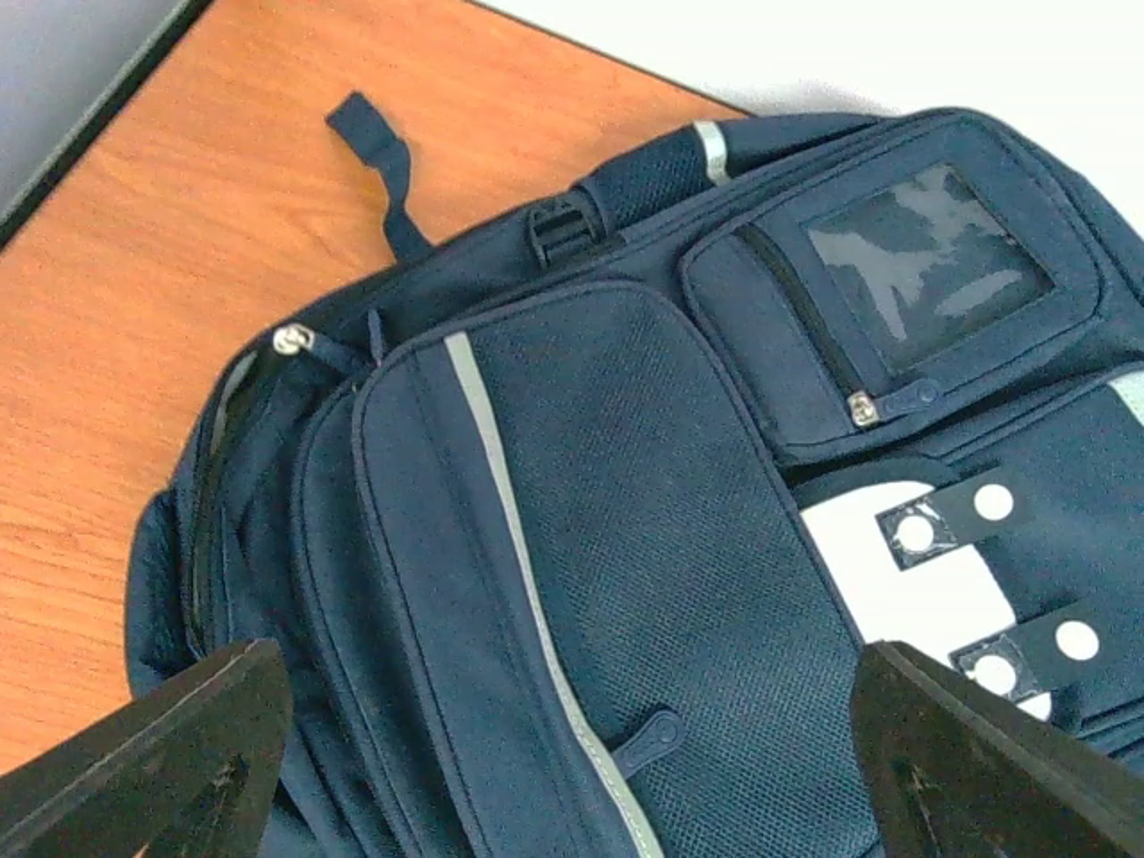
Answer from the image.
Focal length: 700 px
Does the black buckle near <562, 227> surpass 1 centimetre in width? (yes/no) Yes
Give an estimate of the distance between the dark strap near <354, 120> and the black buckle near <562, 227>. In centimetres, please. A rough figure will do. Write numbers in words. Fifteen centimetres
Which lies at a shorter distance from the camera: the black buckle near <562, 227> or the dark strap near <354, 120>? The black buckle
